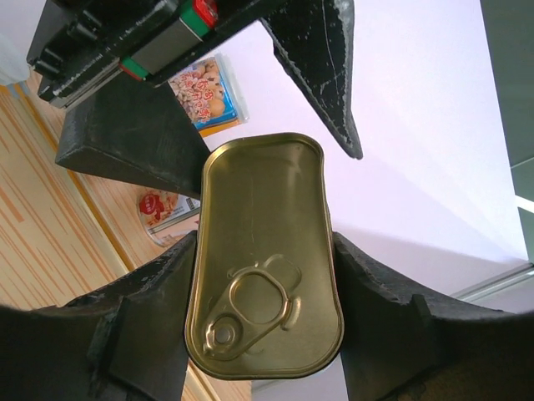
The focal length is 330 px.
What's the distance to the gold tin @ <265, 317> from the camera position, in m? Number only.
0.109
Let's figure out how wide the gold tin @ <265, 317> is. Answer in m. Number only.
0.050
